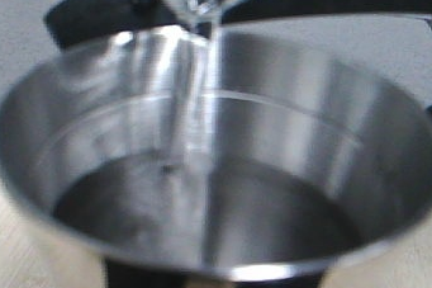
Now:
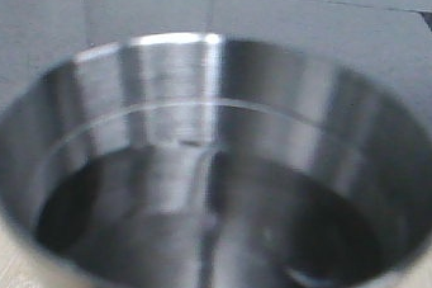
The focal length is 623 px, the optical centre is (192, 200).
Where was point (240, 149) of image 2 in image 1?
moved
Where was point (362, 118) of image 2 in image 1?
moved
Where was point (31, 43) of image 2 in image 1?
[38, 50]
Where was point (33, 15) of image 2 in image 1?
[40, 22]
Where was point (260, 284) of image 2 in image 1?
moved
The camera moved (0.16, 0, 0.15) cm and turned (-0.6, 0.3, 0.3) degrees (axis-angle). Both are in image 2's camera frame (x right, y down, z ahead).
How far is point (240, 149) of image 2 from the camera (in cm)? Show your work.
Same point in image 1: it moved, so can't triangulate
Depth by eye: about 8.8 cm
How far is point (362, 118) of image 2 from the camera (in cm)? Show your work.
Same point in image 1: it moved, so can't triangulate
Depth by eye: about 7.9 cm
